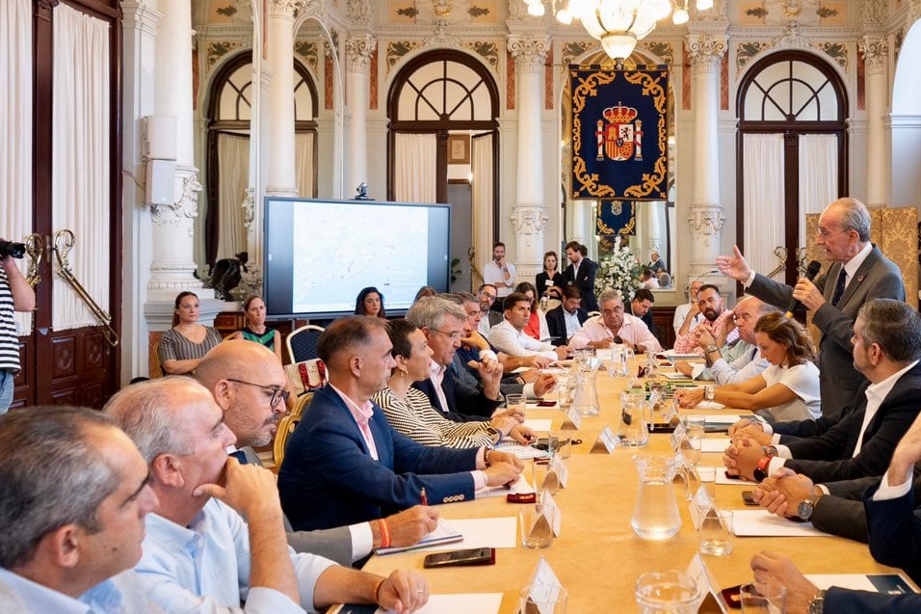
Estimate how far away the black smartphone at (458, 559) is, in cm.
236.3
